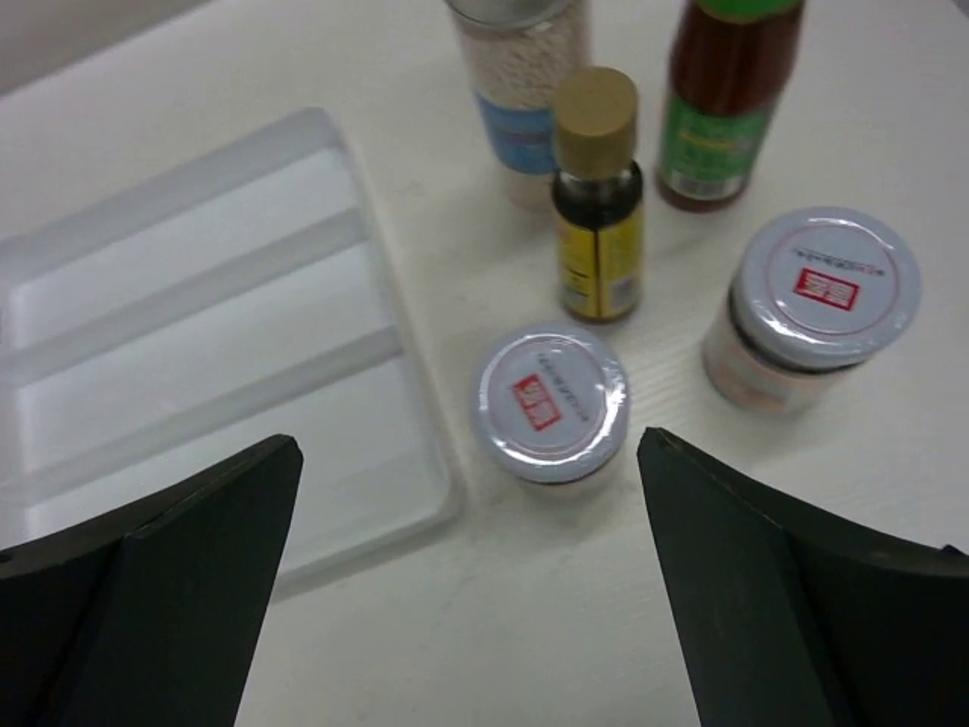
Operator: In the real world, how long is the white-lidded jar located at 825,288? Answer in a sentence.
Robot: At full length, the white-lidded jar located at 825,288 measures close to 4.0 inches.
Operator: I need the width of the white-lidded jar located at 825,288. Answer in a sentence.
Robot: In reality, the white-lidded jar located at 825,288 is 2.3 inches wide.
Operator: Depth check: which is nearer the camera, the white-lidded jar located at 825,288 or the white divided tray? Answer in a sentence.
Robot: Depth-wise, of the white-lidded jar located at 825,288 and the white divided tray, the nearer is the white-lidded jar.
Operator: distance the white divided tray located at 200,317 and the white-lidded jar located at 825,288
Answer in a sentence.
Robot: Going straight from the white divided tray located at 200,317 to the white-lidded jar located at 825,288 covers 13.6 inches.
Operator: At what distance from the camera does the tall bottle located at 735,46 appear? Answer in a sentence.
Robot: From where the picture was taken, the tall bottle located at 735,46 is about 8.9 inches away.
